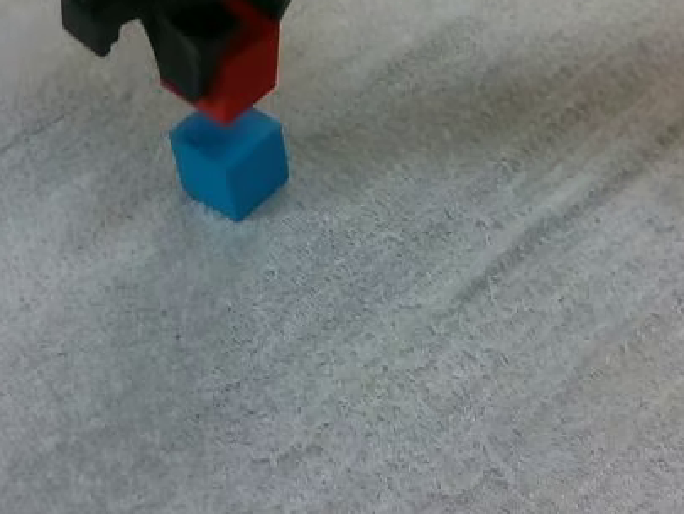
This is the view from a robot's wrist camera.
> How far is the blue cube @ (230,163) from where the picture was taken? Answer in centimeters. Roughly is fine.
approx. 50 centimeters
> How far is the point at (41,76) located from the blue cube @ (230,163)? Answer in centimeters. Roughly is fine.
approx. 17 centimeters
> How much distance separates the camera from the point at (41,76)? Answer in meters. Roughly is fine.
approx. 0.62 meters
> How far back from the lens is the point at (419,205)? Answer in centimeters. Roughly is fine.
approx. 53 centimeters
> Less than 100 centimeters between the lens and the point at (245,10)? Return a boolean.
true
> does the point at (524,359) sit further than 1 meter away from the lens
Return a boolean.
false
